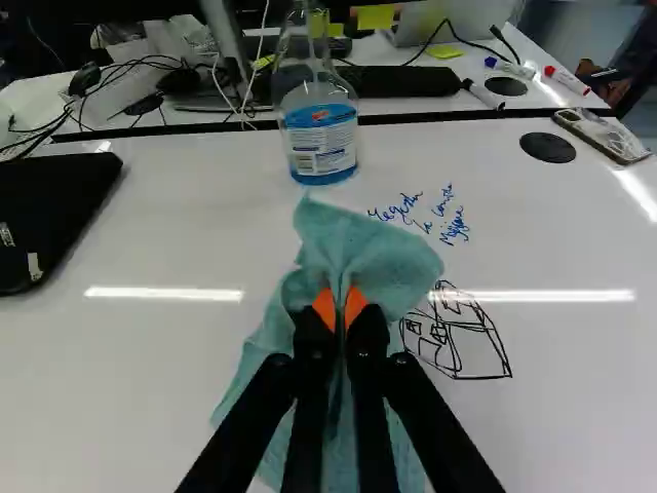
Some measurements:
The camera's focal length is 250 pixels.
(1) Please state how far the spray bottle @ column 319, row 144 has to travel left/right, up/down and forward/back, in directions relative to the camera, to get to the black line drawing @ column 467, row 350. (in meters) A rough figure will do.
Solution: 0.16 meters to the right; 0.25 meters down; 0.09 meters back
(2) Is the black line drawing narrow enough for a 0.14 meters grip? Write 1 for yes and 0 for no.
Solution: 1
